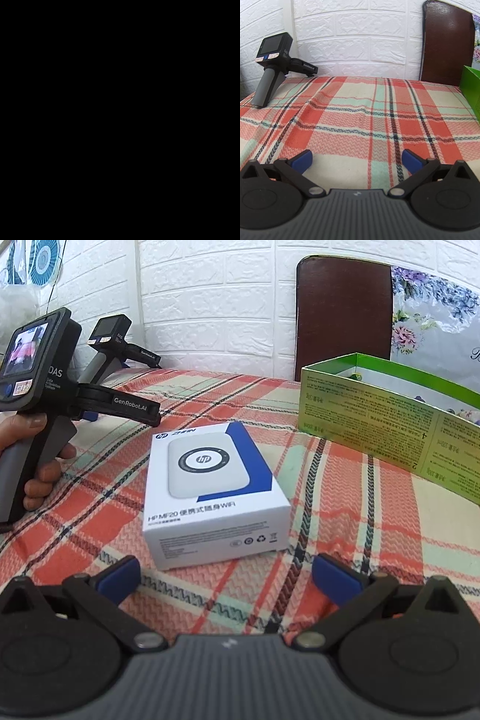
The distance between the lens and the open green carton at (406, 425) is 202 millimeters.
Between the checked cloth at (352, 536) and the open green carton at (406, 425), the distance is 120 millimeters.
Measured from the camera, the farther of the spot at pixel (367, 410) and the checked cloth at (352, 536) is the spot at pixel (367, 410).
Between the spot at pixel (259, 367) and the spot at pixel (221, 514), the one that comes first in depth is the spot at pixel (221, 514).
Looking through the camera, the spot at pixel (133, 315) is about 533 millimeters away.
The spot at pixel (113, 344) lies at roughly 459 millimeters from the camera.
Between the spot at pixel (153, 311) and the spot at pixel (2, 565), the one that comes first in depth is the spot at pixel (2, 565).
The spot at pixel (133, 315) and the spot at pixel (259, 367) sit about 339 millimeters from each other.
